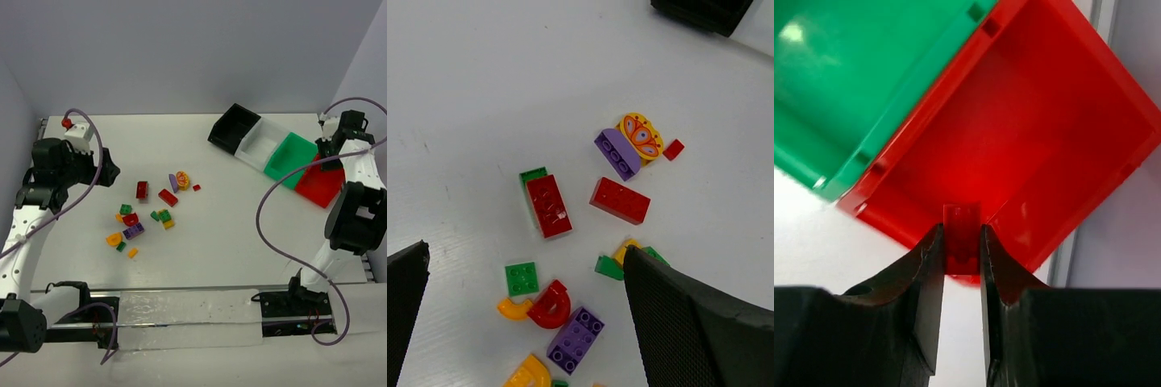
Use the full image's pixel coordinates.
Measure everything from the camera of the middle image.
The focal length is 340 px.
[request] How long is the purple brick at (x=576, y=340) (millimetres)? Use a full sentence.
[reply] The object referred to as the purple brick at (x=576, y=340) is roughly 64 millimetres long.
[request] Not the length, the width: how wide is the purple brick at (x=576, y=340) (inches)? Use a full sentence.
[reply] To fit around the purple brick at (x=576, y=340), the fingers should spread 1.3 inches.
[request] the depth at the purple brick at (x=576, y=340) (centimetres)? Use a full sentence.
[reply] Along the camera's viewing axis, the purple brick at (x=576, y=340) is 35.0 centimetres out.
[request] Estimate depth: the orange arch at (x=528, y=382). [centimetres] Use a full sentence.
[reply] Looking through the camera, the orange arch at (x=528, y=382) is about 34.6 centimetres away.
